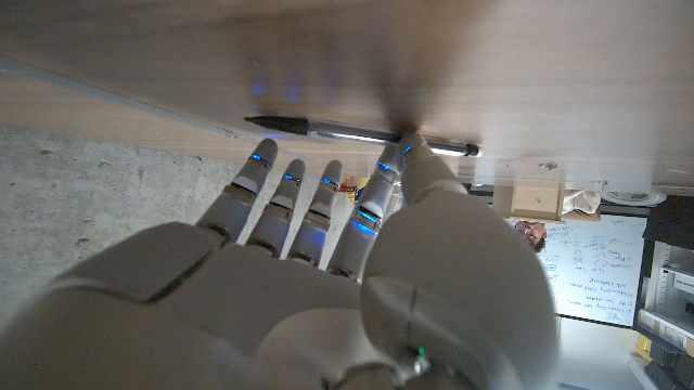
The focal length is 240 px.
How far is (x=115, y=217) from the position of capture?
31.3cm

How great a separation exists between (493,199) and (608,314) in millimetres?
1992

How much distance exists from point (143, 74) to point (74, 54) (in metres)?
0.017

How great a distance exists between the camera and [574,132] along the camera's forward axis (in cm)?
12.3

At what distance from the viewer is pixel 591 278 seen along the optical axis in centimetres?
183.9

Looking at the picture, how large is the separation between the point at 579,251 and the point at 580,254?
0.053ft

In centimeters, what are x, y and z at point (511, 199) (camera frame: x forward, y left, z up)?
(72.2, -50.7, 0.2)

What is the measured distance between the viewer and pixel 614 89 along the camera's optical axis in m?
0.075

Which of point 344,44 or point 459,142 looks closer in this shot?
point 344,44

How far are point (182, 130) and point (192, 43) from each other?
14.9 centimetres

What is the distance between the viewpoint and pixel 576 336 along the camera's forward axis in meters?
2.082

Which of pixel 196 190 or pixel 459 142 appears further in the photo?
pixel 196 190

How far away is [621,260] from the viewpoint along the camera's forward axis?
1784 millimetres

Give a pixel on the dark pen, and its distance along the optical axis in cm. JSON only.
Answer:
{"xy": [324, 131], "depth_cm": 13.3}

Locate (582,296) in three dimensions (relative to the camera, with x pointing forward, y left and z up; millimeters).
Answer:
(1859, -1860, -685)

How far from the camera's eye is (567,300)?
1.886m

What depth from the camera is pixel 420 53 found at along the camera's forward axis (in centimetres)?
6.3

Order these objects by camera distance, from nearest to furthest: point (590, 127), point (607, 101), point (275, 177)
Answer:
point (607, 101) → point (590, 127) → point (275, 177)
